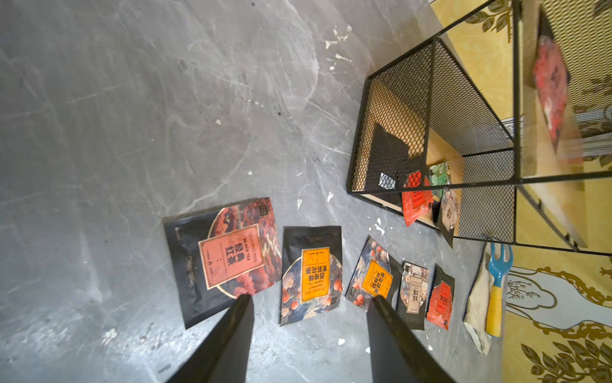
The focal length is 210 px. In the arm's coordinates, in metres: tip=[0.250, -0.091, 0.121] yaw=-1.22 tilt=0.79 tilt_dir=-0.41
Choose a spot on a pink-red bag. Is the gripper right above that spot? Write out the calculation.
Pink-red bag: pixel (231, 255)
Spot straight below the gripper: (233, 255)
Gap right in the picture ≈ -0.001 m
Gap up in the picture ≈ -0.001 m
Picture right, in the arm's axes = (cos(yaw), sin(yaw)) = (cos(-1.22), sin(-1.22)) = (0.344, -0.939)
Picture up, in the arm's axes = (-sin(yaw), cos(yaw)) = (0.939, 0.344)
Move = gap right * picture right + gap up * picture up = -0.001 * (0.344, -0.939) + (-0.001) * (0.939, 0.344) = (-0.001, 0.001) m
Goal = tip + move = (0.250, -0.091) + (-0.001, 0.001) = (0.249, -0.090) m
Length of the move = sqrt((-0.001)^2 + 0.001^2) = 0.001 m
Lined up (within 0.02 m)? 0.001 < 0.02, so yes
